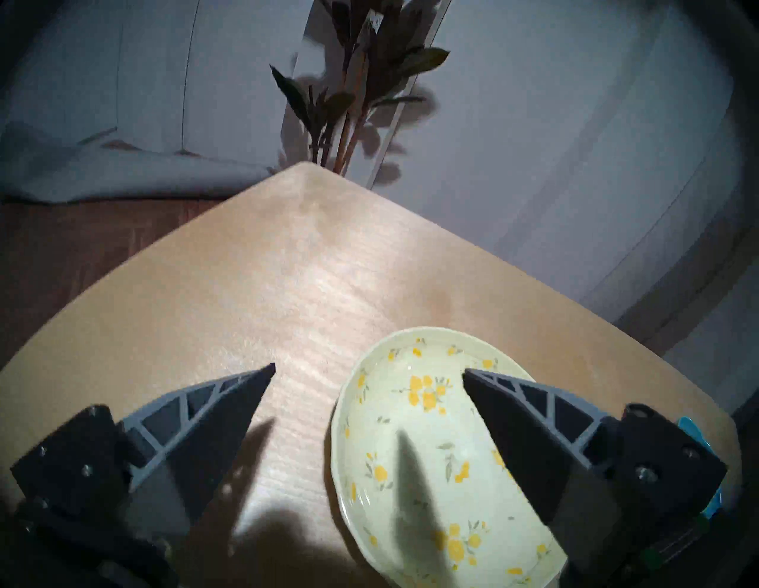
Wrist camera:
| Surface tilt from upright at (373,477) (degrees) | 71 degrees |
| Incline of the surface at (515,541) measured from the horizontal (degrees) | 30 degrees |
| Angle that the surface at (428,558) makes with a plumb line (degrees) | 63 degrees |
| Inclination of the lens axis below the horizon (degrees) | 41 degrees |
